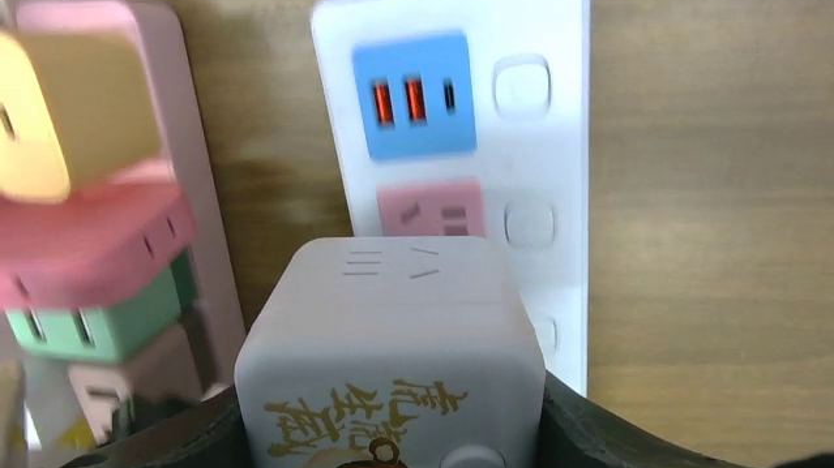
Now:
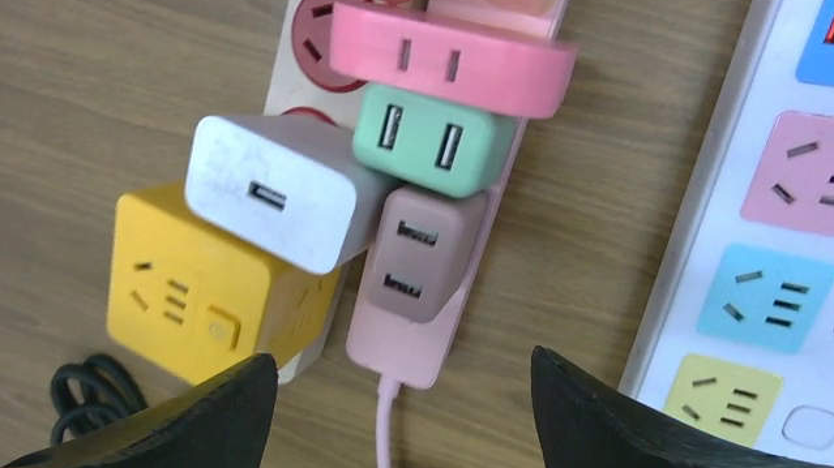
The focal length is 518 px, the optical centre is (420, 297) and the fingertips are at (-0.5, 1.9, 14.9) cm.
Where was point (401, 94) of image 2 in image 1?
[26, 308]
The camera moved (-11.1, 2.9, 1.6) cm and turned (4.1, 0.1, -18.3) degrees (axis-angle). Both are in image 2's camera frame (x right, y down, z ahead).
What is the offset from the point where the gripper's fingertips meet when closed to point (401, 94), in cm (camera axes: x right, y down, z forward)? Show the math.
Same point in image 1: (26, 308)
Lens distortion: small
Corrected for the turn = (26, 308) rotated by (-4.1, -0.1, 18.3) degrees = (37, 220)
Disparity in x = 37 − 401 = -364 px
Pixels from centre = 37 − 420 = -383 px
Depth = (focal length × move right − pixels from centre × move ahead) / disparity = (518 × (-11.1) − (-383) × 1.6) / (-364) = (-5749.8 − (-612.8)) / (-364) = -5137 / (-364) = 14.1 cm
Right of the camera = (x − centre x) × depth / focal length = (401 − 420) × 14.1 / 518 = -0.5 cm
Down from the camera = (y − centre y) × depth / focal length = (94 − 297) × 14.1 / 518 = -5.5 cm
From the fingertips = (right, down, depth) − fingertips = (-0.5, -5.5, 14.1) − (-0.5, 1.9, 14.9) = (0.0, -7.4, -0.8) cm
Between the fingers? no
